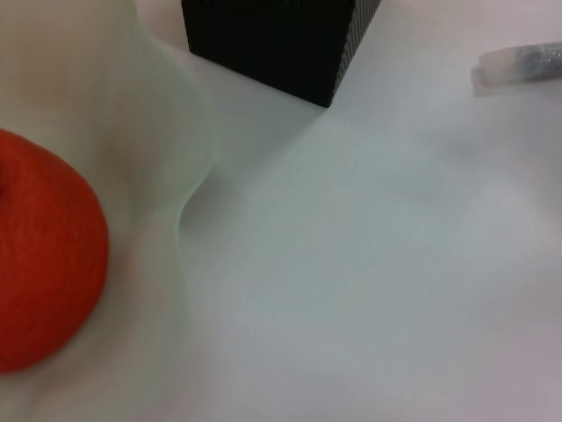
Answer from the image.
What's the z-distance of pixel (186, 170) from the camera? In metres, please. Leave out the unit. Answer: 0.188
How far off is pixel (389, 228) from whoever took this picture? In metres, please. Leave out the unit. Answer: 0.219
How far off is pixel (407, 393) from pixel (186, 170)? In metres, please. Leave out the unit. Answer: 0.113
Estimate how far from the lens pixel (320, 24) is. In metres, please. Leave out the unit. Answer: 0.197
please estimate depth for pixel (475, 243)
In metres, please. Leave out the unit. Answer: 0.217
Guess how far pixel (345, 287) is from the lens. In metres, please. Leave out the unit. Answer: 0.209
